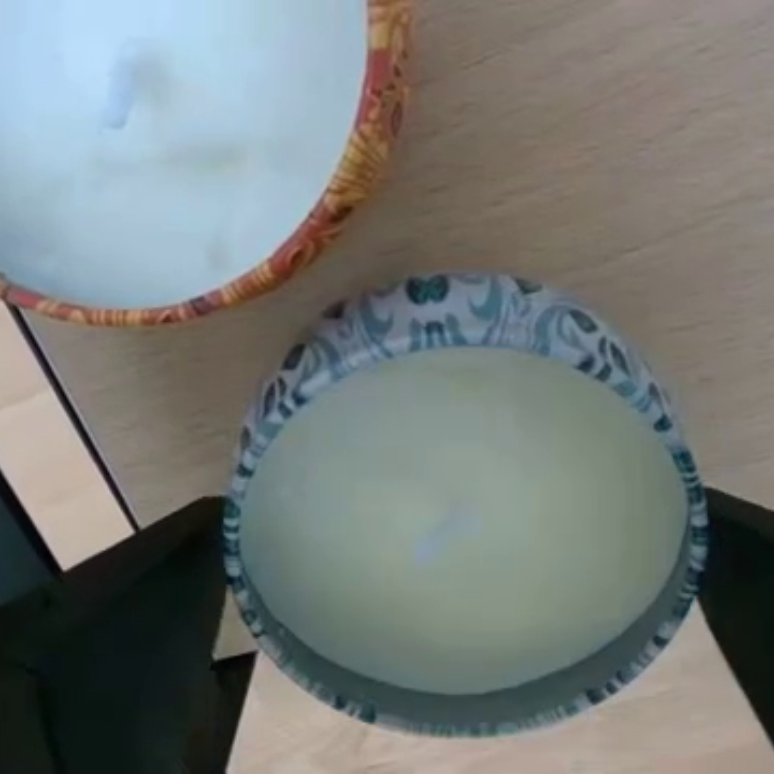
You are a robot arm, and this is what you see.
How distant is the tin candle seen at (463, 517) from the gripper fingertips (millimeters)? 12 mm
